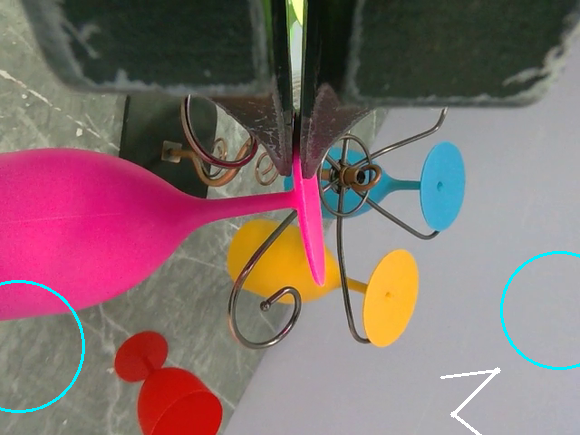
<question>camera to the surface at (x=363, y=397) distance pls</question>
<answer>20.0 inches</answer>
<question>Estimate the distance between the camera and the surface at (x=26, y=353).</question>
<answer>16.2 inches</answer>
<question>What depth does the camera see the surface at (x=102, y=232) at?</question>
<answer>5.5 inches</answer>
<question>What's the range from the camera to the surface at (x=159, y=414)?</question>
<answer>14.0 inches</answer>
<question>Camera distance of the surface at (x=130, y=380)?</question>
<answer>19.5 inches</answer>
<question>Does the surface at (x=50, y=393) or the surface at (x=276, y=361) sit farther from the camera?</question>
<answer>the surface at (x=276, y=361)</answer>
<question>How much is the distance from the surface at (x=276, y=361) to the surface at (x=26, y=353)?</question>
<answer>14.8 inches</answer>
